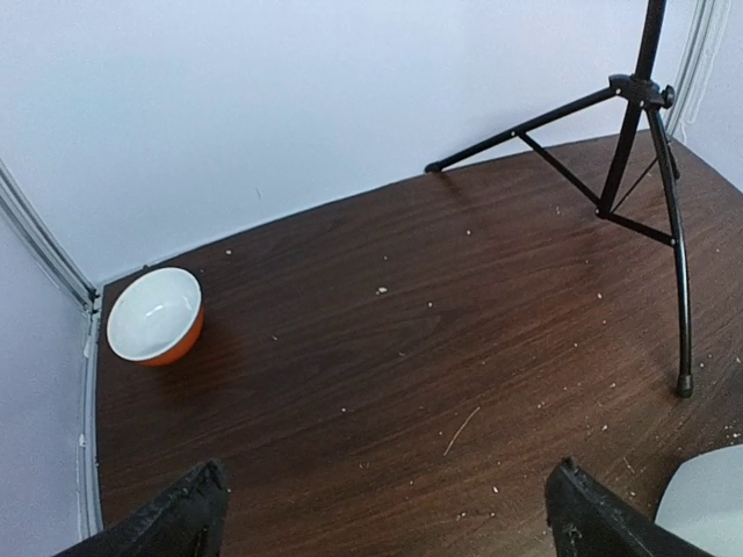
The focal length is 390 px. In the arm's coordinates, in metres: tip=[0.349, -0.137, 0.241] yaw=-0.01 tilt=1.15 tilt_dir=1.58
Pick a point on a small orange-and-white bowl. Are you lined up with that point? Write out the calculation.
Small orange-and-white bowl: at (156, 316)
Where the gripper would land if it went straight down: (405, 543)
Offset right in the image ≈ -0.274 m
Offset up in the image ≈ 0.211 m
Image right, in the arm's axes = (cos(yaw), sin(yaw)) = (cos(-0.01), sin(-0.01)) = (1.000, -0.010)
Image up, in the arm's axes = (-sin(yaw), cos(yaw)) = (0.010, 1.000)
Move = offset right × image right + offset up × image up = -0.274 × (1.000, -0.010) + 0.211 × (0.010, 1.000) = (-0.272, 0.214) m
Target = tip + move = (0.349, -0.137) + (-0.272, 0.214) = (0.077, 0.077) m
Distance to move = √((-0.272)² + 0.214²) = 0.346 m
Lined up (within 0.02 m)? 0.346 ≥ 0.02, so no
